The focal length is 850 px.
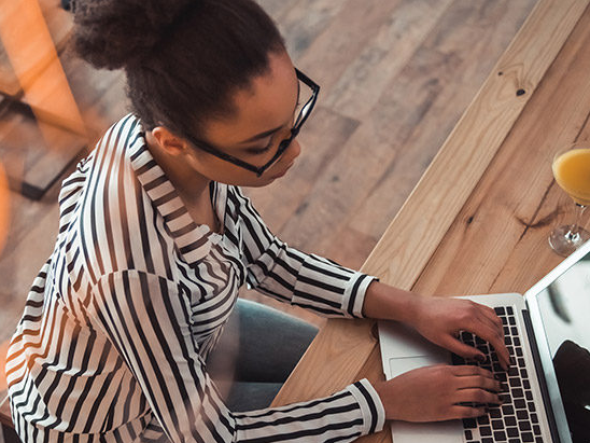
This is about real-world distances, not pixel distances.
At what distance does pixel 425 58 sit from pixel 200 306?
1.93 m

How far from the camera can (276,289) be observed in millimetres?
1446

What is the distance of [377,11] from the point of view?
3.05 m

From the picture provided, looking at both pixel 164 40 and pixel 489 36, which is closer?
pixel 164 40

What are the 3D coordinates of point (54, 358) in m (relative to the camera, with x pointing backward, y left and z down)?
(-1.20, 0.34, 0.20)

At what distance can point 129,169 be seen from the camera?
110 cm

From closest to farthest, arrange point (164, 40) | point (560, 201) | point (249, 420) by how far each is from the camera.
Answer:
point (164, 40)
point (249, 420)
point (560, 201)

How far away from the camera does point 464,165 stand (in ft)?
4.96

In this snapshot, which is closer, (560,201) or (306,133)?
(560,201)

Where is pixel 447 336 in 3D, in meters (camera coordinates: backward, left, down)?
(-1.25, -0.22, 0.17)

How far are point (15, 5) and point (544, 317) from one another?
1690 millimetres

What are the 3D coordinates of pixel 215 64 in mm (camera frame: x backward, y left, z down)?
(-979, 91, -181)

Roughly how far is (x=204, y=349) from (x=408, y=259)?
0.36 meters

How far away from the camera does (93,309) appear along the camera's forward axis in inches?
42.2

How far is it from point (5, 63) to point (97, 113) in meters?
0.52

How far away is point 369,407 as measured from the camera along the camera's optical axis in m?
1.16

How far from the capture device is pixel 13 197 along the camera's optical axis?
248 centimetres

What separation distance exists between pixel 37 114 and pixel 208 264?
5.48 ft

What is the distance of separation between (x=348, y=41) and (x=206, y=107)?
2.02m

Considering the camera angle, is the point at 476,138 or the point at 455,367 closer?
the point at 455,367

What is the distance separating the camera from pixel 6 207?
246 centimetres

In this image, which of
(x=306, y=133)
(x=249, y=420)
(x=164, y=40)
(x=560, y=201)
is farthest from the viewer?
(x=306, y=133)

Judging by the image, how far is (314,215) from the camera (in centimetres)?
249
